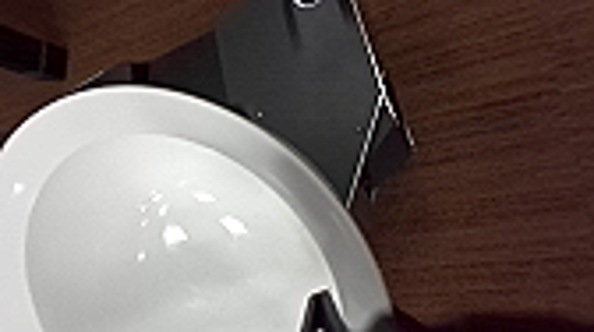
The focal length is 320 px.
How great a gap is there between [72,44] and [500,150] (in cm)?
111.4

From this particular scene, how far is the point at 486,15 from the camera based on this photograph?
1.881 feet

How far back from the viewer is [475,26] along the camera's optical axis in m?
0.57

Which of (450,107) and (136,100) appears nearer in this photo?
(136,100)

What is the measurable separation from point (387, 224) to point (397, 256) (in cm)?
6.9

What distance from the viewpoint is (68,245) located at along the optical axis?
6.33 inches

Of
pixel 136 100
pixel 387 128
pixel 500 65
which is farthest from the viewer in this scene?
pixel 500 65

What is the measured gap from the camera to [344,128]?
42.9cm

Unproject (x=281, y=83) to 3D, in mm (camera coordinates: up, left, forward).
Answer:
(122, 22, 470)

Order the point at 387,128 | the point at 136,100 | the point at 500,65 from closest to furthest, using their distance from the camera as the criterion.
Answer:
the point at 136,100
the point at 387,128
the point at 500,65

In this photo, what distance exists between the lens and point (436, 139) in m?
0.61

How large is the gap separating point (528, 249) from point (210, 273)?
65.2 cm

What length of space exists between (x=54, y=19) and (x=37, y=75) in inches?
7.03

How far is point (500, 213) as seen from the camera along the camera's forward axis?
0.60 meters

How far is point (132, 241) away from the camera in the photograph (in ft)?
0.54

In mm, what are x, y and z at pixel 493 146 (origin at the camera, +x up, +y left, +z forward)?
(36, -361, 585)

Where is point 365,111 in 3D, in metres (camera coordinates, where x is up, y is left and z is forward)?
(0.073, -0.093, 0.425)

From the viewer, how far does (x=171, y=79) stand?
59.8 cm

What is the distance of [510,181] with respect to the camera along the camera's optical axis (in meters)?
0.59

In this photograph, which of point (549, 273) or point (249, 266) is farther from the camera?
point (549, 273)

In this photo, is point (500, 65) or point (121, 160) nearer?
point (121, 160)

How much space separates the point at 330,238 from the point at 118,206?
0.11 meters

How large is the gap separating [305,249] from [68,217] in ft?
0.39
